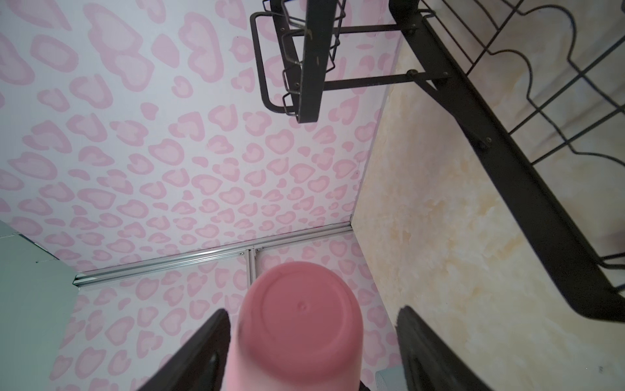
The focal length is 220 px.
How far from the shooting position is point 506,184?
0.693ft

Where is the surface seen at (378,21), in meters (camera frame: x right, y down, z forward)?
(0.130, -0.311, 0.415)

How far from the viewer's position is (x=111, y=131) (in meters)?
0.45

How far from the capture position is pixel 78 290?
717 millimetres

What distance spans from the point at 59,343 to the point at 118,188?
19.46 inches

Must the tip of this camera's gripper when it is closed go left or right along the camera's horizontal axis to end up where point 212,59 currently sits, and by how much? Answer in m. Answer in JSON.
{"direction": "left", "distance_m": 0.180}

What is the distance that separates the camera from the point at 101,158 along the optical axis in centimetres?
48.8

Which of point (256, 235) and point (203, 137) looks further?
point (256, 235)

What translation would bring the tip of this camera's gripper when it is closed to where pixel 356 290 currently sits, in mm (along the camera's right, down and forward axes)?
(159, 254, 663)

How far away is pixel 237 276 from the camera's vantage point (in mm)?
771

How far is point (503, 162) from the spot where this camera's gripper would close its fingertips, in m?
0.25

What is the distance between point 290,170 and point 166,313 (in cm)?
58.0

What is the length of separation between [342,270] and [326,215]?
196 mm

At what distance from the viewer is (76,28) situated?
33.7 cm

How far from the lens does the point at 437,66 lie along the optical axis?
0.28m

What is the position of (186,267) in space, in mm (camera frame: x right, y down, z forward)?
(-444, 236, 783)

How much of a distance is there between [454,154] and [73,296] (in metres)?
1.11

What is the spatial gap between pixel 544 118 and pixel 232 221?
0.72m

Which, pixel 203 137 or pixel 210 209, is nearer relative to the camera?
pixel 203 137

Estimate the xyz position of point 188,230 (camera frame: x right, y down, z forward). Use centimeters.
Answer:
(-39.7, 10.3, 71.2)

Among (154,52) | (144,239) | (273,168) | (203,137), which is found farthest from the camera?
(144,239)

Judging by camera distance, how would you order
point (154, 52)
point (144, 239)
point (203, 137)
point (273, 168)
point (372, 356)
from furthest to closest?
point (144, 239) → point (372, 356) → point (273, 168) → point (203, 137) → point (154, 52)

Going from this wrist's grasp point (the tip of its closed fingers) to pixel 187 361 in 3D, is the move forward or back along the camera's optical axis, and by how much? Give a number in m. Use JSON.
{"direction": "back", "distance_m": 0.028}

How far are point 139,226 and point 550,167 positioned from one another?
2.873ft

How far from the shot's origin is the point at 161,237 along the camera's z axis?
703 mm

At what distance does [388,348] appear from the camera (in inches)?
26.11
